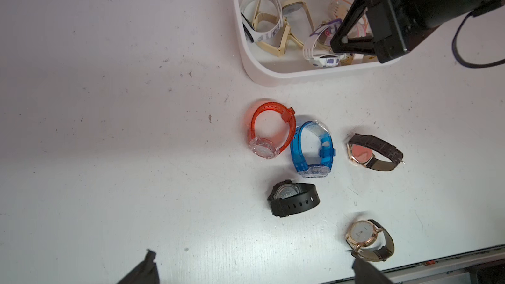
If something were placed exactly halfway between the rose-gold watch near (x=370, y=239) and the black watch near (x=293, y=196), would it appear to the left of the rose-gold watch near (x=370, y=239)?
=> yes
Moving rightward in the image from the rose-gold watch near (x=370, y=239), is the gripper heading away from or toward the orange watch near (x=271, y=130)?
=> away from
